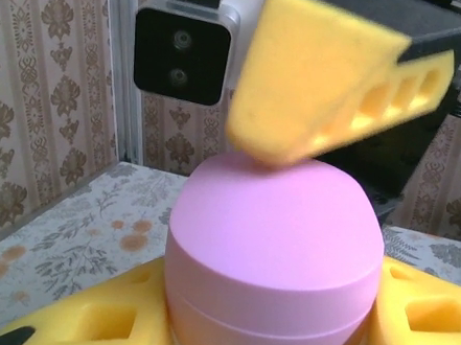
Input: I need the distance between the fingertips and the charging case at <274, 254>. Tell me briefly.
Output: About 0.026 meters.
